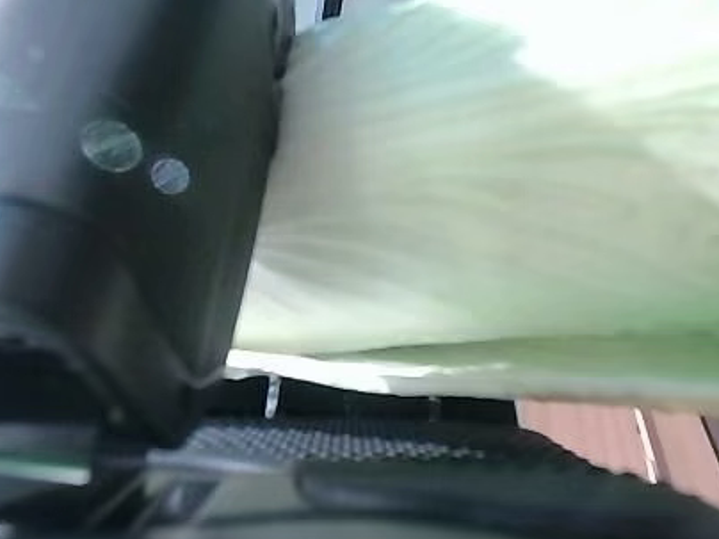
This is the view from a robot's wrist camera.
[request] depth of the point at column 8, row 105
Use cm.
[reply] 5.0 centimetres
[request] Can you measure the point at column 24, row 424 to the point at column 8, row 105, in cm?
[reply] 3.1 centimetres
[request] Can you tell how far the point at column 24, row 424 is from the camera, in cm?
[reply] 5.2 centimetres
[request] Tell me how far into the scene the point at column 2, row 285 sits, measured from the camera. Use cm.
[reply] 4.4 centimetres
[request] What's the camera depth reading for the point at column 9, row 273, in cm?
[reply] 4.4 centimetres
